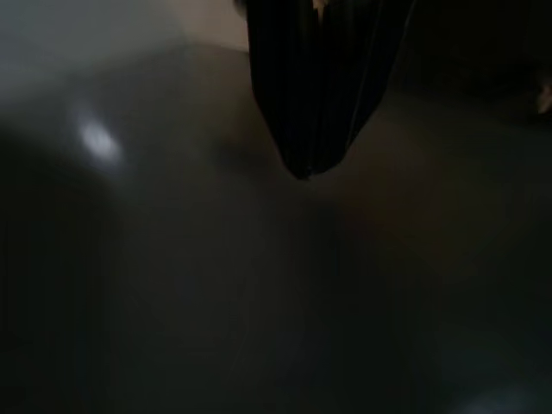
Query: How far back from the lens is the point at (346, 144)? Write numbers in words.
Result: nine centimetres
